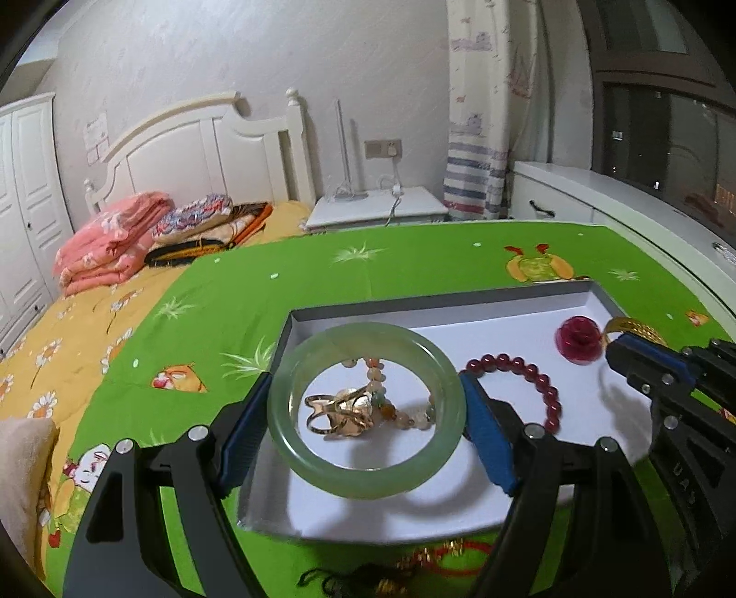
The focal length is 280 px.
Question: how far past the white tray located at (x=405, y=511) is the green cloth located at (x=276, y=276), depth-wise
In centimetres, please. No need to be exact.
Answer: 23 centimeters

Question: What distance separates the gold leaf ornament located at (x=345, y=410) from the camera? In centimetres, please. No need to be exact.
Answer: 15 centimeters

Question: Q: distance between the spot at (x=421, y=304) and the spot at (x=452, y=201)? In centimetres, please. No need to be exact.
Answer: 94 centimeters

